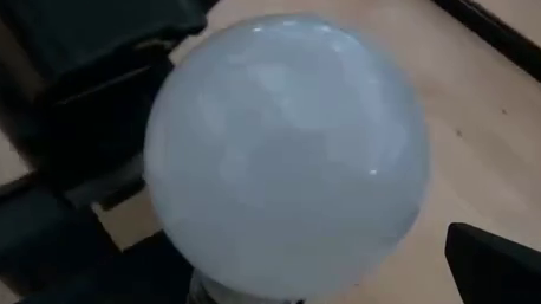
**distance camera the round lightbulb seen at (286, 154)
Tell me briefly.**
Looks like 6.7 centimetres.

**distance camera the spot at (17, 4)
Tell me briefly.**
Looks like 8.1 centimetres.

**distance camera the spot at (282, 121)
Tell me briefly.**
Looks like 6.6 centimetres.

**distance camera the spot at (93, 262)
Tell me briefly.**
Looks like 12.9 centimetres.

